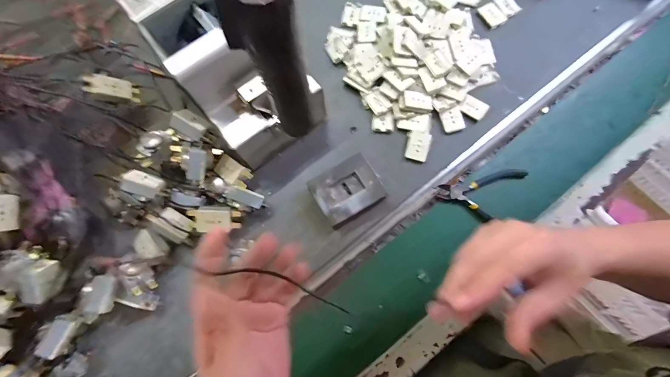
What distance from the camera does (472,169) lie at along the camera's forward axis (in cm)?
45.5

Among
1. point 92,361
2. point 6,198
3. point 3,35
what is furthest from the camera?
point 3,35

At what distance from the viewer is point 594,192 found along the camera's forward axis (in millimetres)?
429

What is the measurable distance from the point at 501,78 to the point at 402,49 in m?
0.147

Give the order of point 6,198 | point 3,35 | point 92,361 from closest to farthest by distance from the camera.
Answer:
point 6,198 < point 92,361 < point 3,35

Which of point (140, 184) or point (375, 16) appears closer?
point (140, 184)

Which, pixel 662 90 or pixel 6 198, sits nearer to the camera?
pixel 6 198

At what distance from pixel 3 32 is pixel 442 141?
64.7cm

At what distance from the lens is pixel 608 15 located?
46.1 centimetres

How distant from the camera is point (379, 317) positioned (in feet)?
1.421

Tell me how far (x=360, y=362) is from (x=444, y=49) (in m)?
0.430

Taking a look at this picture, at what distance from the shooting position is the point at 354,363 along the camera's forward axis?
400 millimetres

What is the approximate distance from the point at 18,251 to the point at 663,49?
919 mm

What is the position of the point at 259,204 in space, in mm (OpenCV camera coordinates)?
(-93, 20, 384)

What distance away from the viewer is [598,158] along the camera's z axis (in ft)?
1.462

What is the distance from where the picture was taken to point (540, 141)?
45.2 centimetres

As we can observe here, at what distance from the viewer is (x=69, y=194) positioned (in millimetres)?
376

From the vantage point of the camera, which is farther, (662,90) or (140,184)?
(662,90)

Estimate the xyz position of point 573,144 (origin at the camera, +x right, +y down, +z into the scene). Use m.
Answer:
(0.346, -0.064, 0.453)

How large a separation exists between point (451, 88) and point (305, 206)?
0.250 m

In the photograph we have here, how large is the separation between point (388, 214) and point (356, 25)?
282 millimetres

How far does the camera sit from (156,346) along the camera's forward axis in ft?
1.211

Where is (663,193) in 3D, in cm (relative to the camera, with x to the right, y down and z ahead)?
(85.2, 1.3, 80.8)
